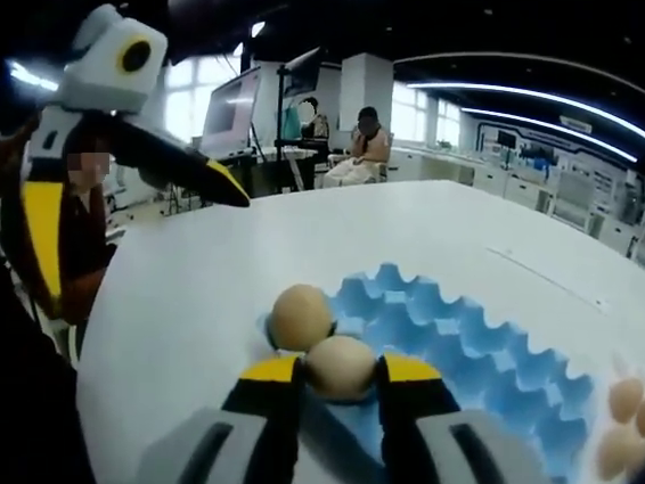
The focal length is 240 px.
Say whether the point at (300, 323) is located less than 300 millimeters from the camera that shot this. Answer yes or no.
yes
Is the point at (378, 280) more distant from the camera than 90 millimeters? Answer yes or no.
yes
As seen in the photo, which lies farther from the camera: the point at (406, 169) or the point at (179, 362)?
the point at (406, 169)
